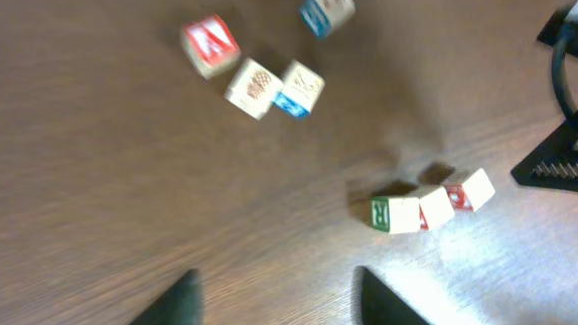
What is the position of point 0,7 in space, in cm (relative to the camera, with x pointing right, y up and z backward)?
(-21.2, 11.4, -23.4)

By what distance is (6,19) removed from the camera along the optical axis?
0.769ft

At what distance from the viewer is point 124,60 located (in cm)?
25.7

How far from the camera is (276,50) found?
29.9 centimetres

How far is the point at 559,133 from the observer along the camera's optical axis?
22.9 centimetres

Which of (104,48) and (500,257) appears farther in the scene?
(500,257)

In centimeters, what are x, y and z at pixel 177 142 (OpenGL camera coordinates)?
(-9.0, 1.6, -26.3)

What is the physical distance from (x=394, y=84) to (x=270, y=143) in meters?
0.145

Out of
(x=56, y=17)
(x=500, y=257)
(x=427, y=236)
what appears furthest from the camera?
(x=500, y=257)

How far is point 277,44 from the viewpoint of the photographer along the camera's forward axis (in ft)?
0.983

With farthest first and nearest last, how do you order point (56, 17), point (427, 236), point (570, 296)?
point (570, 296) → point (427, 236) → point (56, 17)

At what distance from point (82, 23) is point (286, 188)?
0.210 metres

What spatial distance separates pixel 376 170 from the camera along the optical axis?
31.7 centimetres

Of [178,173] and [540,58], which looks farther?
[540,58]

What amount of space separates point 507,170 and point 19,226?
460mm

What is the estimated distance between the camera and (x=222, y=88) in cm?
27.9

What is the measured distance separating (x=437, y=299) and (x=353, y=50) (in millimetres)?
260

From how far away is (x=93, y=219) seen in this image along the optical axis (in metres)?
0.238

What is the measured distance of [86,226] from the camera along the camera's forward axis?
0.773ft

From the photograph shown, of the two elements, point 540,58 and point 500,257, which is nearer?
point 500,257

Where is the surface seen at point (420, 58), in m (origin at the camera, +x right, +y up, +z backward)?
(0.138, 0.109, -0.348)

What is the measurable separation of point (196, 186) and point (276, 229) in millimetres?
77

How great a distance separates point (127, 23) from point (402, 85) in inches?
10.22
